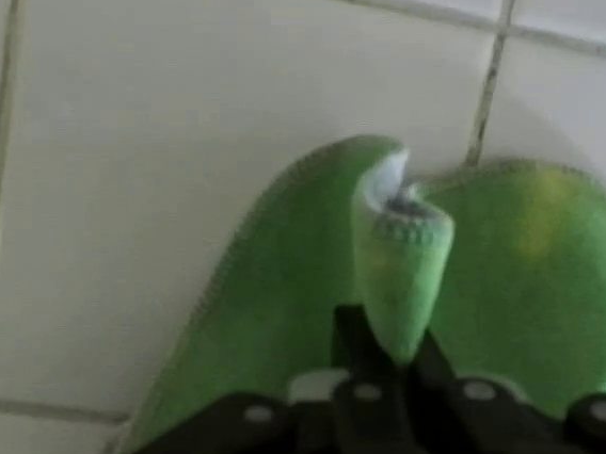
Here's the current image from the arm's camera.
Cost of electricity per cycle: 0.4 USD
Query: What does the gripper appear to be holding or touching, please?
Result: A piece of green cloth
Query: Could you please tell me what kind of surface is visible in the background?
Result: A white tiled surface
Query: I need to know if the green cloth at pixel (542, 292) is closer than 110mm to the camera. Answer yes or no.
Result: No.
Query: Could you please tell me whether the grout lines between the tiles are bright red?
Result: No, the grout lines are not bright red; they look greyish and dark.
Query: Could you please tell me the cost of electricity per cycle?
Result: The cost of electricity per cycle is 0.4 USD.
